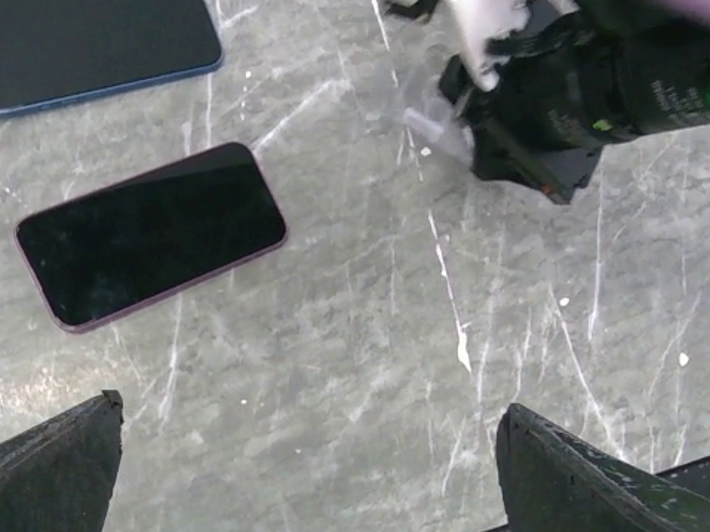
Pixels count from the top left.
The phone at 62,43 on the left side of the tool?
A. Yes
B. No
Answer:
A.
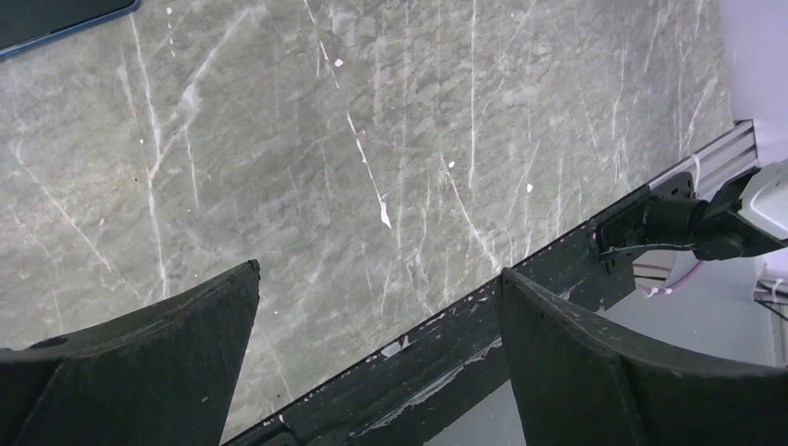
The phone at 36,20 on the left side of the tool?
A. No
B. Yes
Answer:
B.
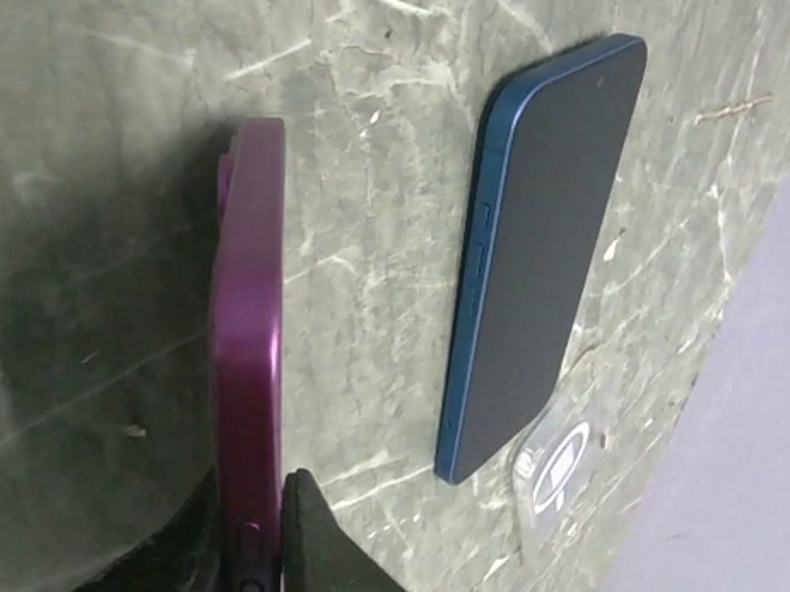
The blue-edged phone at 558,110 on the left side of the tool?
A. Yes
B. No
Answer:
B.
